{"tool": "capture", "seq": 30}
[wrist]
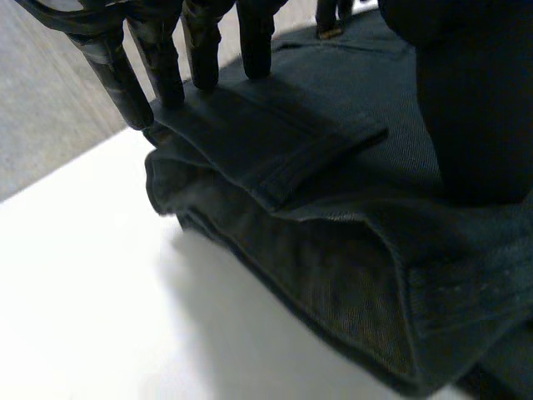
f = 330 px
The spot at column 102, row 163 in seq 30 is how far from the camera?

45 centimeters

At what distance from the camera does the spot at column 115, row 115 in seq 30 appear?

60 centimeters

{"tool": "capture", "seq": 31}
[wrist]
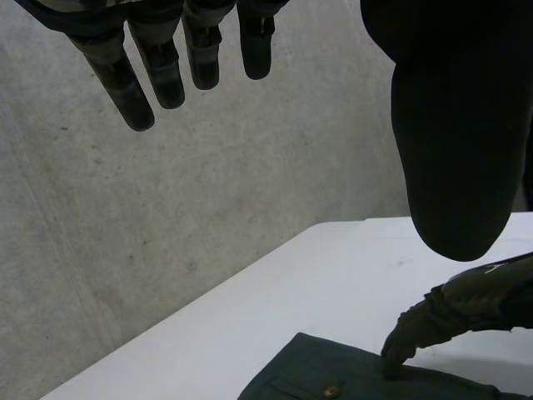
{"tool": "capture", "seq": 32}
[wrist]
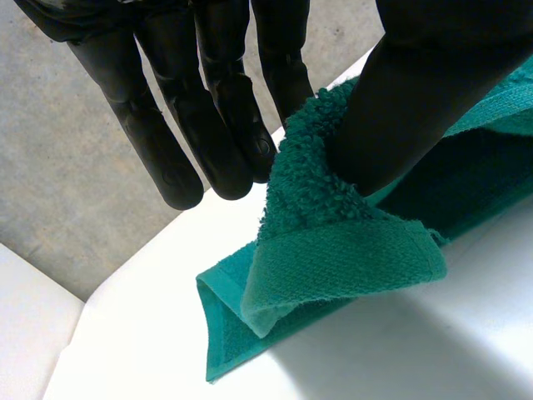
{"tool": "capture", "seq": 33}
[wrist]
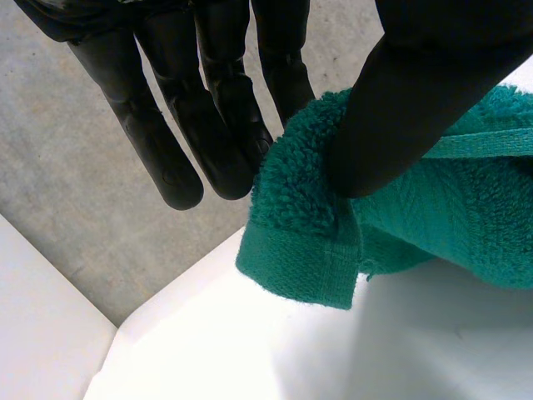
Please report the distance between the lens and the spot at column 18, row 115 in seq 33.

58 centimeters

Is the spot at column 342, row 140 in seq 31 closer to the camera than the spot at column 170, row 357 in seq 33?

No

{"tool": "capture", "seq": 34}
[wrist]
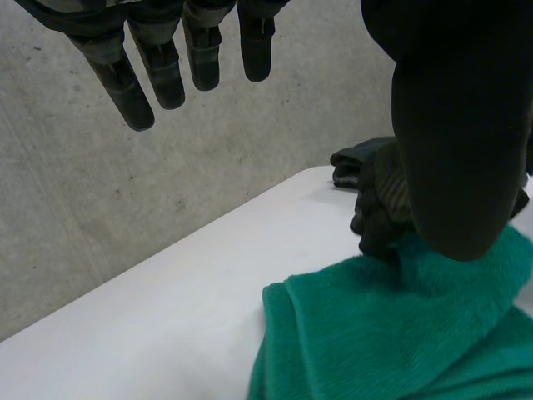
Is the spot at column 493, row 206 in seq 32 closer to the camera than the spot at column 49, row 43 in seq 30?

Yes

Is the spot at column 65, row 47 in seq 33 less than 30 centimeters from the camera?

No

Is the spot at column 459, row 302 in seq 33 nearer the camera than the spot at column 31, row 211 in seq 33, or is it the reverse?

The spot at column 459, row 302 in seq 33

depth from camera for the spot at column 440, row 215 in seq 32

22 centimeters

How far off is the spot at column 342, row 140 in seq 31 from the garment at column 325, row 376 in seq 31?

92 centimeters

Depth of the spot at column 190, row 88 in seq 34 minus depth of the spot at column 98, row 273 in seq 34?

11 centimeters

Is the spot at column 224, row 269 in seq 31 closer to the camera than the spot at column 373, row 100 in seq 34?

Yes

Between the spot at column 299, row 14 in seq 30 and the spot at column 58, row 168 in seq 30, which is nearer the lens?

The spot at column 58, row 168 in seq 30

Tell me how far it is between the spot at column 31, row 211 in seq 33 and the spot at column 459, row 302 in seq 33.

70 centimeters

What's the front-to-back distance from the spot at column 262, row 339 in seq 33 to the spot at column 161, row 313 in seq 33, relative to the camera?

24 centimeters

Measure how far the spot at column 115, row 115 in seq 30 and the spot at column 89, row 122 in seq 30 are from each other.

5 centimeters

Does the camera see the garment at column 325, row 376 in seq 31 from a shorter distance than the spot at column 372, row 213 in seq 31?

Yes

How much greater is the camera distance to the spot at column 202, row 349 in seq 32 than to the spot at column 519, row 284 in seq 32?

13 centimeters

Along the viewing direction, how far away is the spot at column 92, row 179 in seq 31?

62 centimeters

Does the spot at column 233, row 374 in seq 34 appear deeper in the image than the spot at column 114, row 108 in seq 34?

No

